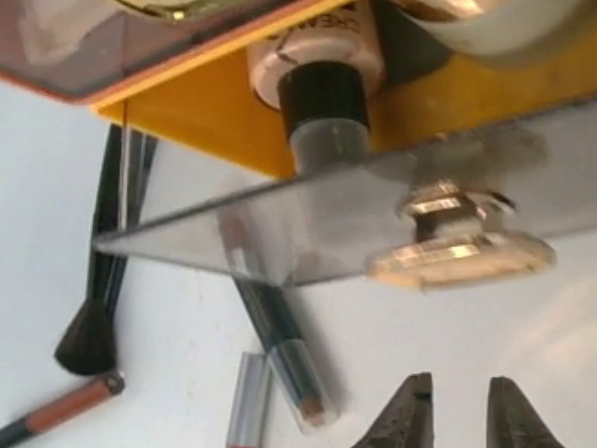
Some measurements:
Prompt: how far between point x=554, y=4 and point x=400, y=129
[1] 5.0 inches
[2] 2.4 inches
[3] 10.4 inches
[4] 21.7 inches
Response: [2]

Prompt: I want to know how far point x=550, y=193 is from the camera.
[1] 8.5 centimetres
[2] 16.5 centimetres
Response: [2]

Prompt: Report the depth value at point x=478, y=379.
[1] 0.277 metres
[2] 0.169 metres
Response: [1]

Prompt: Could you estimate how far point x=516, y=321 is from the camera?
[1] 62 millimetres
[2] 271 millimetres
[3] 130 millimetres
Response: [2]

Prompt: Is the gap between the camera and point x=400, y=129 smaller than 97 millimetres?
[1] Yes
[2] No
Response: [2]

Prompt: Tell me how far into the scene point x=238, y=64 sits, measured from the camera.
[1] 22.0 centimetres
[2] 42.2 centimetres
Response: [1]

